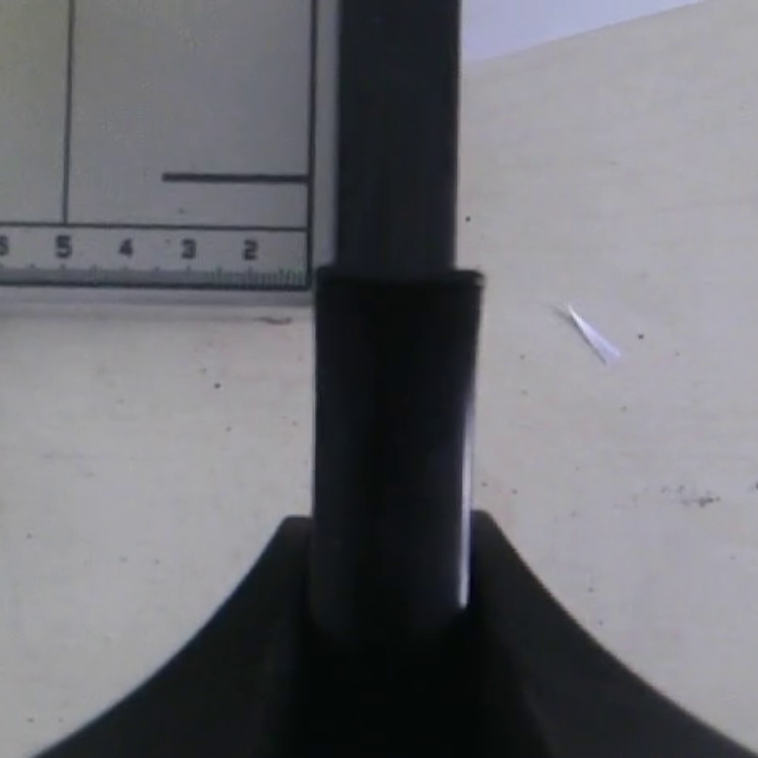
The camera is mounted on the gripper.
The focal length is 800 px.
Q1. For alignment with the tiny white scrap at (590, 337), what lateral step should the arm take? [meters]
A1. right: 0.043 meters

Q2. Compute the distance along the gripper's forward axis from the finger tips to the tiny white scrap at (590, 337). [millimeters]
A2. 52 millimeters

